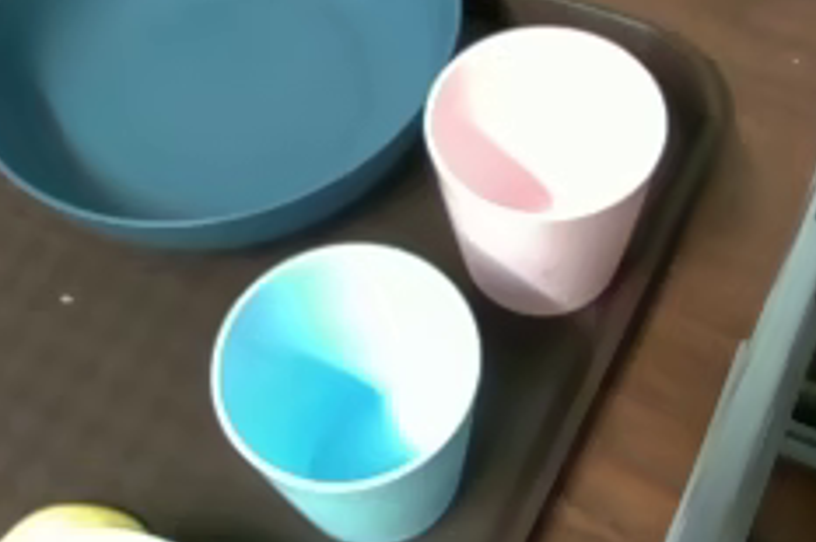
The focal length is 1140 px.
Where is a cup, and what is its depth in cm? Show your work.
Position in the image: (348, 358)
Opposite edges: (211, 365), (469, 414)
Size in pixels = sqrt((469 - 211)^2 + (414 - 365)^2) = 263 px
Actual size ≈ 8.2 cm
Distance from the camera = focal length * actual size / size in pixels = 1140 * 8.2 / 263 = 35.5 cm
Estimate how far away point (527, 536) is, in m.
0.371
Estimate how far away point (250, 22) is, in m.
0.510
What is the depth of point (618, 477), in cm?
37.9
